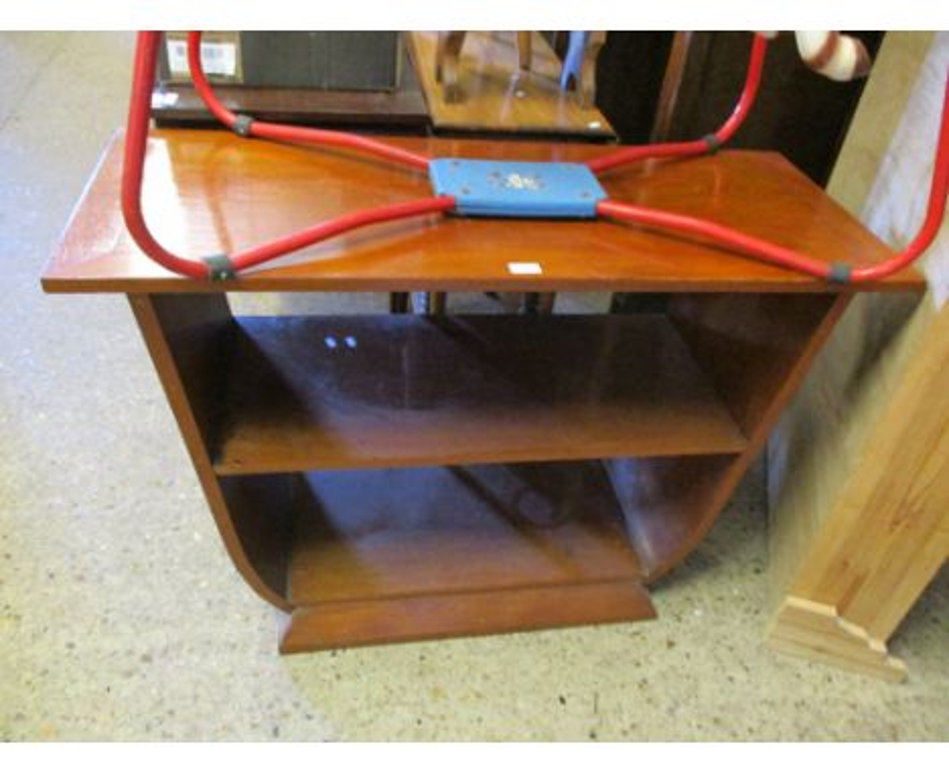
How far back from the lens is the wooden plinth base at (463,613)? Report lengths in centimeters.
130.7 cm
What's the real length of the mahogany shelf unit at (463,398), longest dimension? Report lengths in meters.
0.988 m
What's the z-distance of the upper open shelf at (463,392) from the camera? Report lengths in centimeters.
116.1 cm
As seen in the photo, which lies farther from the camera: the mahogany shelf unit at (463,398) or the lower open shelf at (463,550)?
the lower open shelf
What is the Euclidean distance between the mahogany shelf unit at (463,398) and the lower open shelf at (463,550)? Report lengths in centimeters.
27.6 cm
